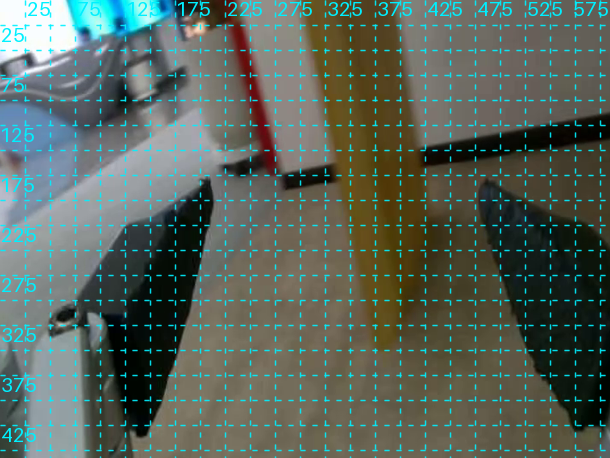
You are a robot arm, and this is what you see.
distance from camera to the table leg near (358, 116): 0.617 meters
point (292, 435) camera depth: 0.663 meters
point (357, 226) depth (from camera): 0.655 meters
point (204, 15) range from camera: 1.657 meters
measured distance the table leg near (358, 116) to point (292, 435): 0.392 meters
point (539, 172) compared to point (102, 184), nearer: point (539, 172)
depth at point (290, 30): 1.283 meters
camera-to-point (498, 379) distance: 0.601 meters
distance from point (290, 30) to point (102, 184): 2.004 meters
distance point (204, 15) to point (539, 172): 1.315 meters
